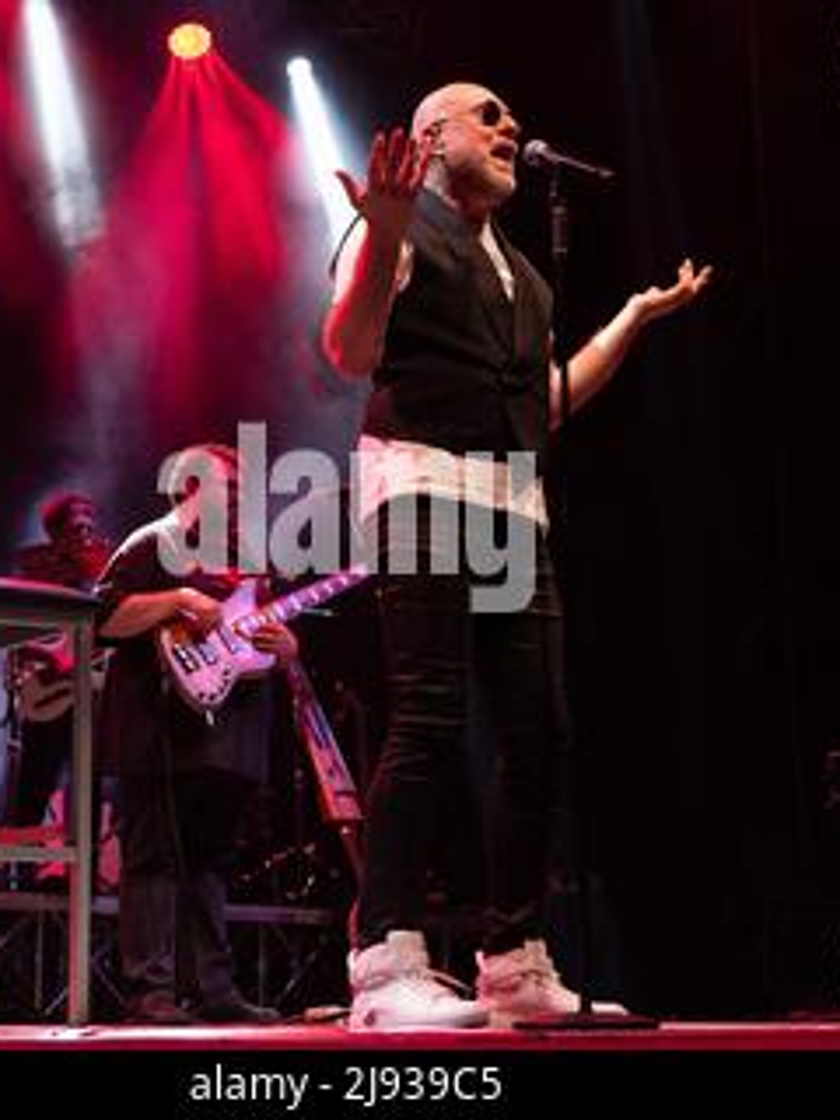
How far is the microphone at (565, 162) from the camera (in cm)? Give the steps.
Edge pixels: (523, 145), (610, 180)
Real size across the view ≈ 17.3 cm
Apparent size = √((610 − 523)² + (180 − 145)²) = 94 px
Focal length ≈ 1810 px
Depth = focal length × real size ÷ apparent size = 1810 × 17.3 ÷ 94 = 333.1 cm
